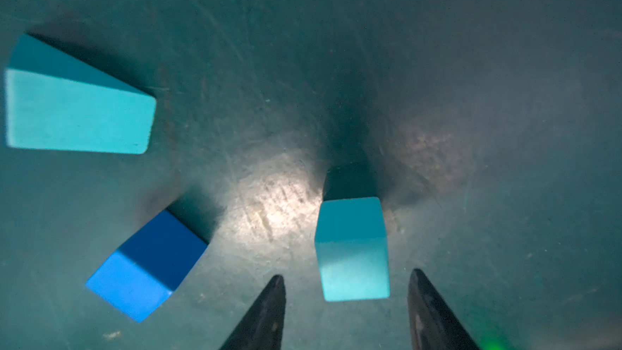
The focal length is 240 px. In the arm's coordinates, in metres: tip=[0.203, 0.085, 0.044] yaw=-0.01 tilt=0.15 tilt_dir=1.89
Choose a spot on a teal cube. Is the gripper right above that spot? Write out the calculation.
Teal cube: at (352, 249)
Spot straight below the gripper: (338, 272)
Error right in the image ≈ 0.005 m
Error up in the image ≈ 0.012 m
Image right, in the arm's axes = (cos(yaw), sin(yaw)) = (cos(-0.01), sin(-0.01)) = (1.000, -0.010)
Image up, in the arm's axes = (-sin(yaw), cos(yaw)) = (0.010, 1.000)
Move = error right × image right + error up × image up = 0.005 × (1.000, -0.010) + 0.012 × (0.010, 1.000) = (0.005, 0.012) m
Goal = tip + move = (0.203, 0.085) + (0.005, 0.012) = (0.208, 0.097) m
Distance to move = √(0.005² + 0.012²) = 0.013 m
Lined up (within 0.02 m)? 0.013 < 0.02, so yes
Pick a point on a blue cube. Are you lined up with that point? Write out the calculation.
Blue cube: at (146, 267)
Spot straight below the gripper: (338, 272)
Error right in the image ≈ -0.085 m
Error up in the image ≈ -0.001 m
Image right, in the arm's axes = (cos(yaw), sin(yaw)) = (cos(-0.01), sin(-0.01)) = (1.000, -0.010)
Image up, in the arm's axes = (-sin(yaw), cos(yaw)) = (0.010, 1.000)
Move = error right × image right + error up × image up = -0.085 × (1.000, -0.010) + (-0.001) × (0.010, 1.000) = (-0.085, 0.000) m
Goal = tip + move = (0.203, 0.085) + (-0.085, 0.000) = (0.118, 0.085) m
Distance to move = √((-0.085)² + 0.000²) = 0.085 m
Lined up (within 0.02 m)? 0.085 ≥ 0.02, so no
